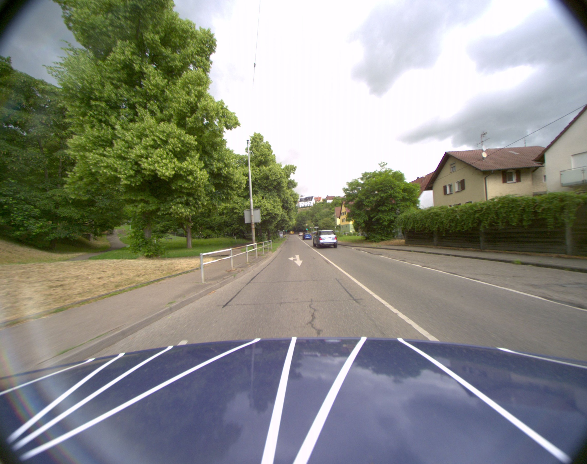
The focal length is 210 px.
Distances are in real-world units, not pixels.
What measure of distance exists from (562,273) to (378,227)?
1306 centimetres

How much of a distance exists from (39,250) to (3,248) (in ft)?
10.6

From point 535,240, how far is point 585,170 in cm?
1183

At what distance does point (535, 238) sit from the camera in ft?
27.6

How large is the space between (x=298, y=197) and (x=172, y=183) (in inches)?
1137

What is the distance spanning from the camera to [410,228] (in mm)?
15289

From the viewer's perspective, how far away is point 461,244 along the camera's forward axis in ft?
38.3

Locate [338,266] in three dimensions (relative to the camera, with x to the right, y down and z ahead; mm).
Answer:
(2077, 1524, 9850)

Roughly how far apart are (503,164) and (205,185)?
91.0 feet

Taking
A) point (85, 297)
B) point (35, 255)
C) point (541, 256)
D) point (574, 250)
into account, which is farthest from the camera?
point (35, 255)

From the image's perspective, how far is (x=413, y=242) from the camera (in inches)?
613

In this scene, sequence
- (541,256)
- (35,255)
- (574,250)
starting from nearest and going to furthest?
(574,250)
(541,256)
(35,255)

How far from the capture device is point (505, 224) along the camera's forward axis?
9092 millimetres

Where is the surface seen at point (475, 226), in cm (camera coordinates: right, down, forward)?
(937, -41, 1067)

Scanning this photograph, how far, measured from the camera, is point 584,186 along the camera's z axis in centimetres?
1462

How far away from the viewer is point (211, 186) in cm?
1031

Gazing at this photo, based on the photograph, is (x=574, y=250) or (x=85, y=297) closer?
(x=85, y=297)

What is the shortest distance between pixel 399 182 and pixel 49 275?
2253cm

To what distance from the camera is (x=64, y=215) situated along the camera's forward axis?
65.1ft

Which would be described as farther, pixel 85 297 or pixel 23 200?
pixel 23 200

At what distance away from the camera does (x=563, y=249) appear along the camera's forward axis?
300 inches

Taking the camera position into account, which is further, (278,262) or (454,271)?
(278,262)

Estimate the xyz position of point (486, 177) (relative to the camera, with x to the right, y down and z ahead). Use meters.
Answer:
(19.08, -5.66, 20.48)
